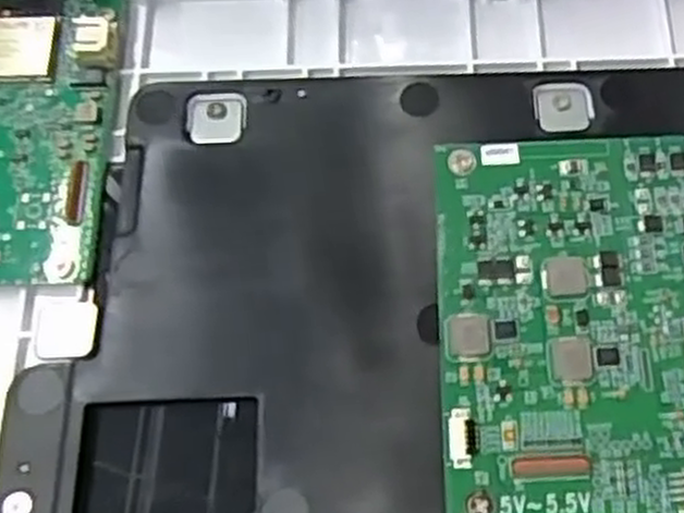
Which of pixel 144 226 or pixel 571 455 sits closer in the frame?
pixel 571 455

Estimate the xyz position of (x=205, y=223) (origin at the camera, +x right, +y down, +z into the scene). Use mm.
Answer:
(-25, -6, 166)

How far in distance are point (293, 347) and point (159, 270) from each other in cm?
2.9

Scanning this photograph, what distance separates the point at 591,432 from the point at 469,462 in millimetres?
21

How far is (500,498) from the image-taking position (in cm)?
14.0

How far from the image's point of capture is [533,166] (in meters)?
0.158

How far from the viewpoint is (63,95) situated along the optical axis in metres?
0.178

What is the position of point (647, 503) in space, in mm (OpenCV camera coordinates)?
(50, 41, 136)

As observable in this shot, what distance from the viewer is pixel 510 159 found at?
0.522 ft

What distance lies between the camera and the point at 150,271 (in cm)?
16.3

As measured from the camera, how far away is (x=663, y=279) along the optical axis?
14.8 centimetres

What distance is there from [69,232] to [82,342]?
0.022m

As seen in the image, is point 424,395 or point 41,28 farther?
point 41,28

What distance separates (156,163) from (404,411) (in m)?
0.067

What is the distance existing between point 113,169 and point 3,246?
2.4cm

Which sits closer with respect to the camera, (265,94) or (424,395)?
(424,395)

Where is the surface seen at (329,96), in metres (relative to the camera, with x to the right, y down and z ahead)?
(-0.002, -0.032, 0.173)

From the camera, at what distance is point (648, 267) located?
0.489 feet

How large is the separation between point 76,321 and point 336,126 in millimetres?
60

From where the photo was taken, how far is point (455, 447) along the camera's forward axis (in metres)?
0.142

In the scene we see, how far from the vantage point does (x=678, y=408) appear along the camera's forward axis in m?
0.141
